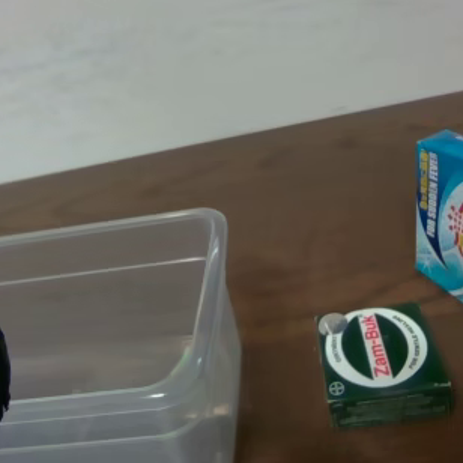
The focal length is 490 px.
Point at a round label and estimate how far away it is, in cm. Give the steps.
Location: (378, 349)
Edge pixels: (325, 348), (427, 348)
Apparent span = 427 - 325 = 102 px
Actual span ~ 5.5 cm
Depth = focal length * actual span / apparent span = 490 * 5.5 / 102 = 26.4 cm
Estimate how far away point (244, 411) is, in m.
0.28
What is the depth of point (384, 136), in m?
0.54
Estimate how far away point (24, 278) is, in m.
0.32
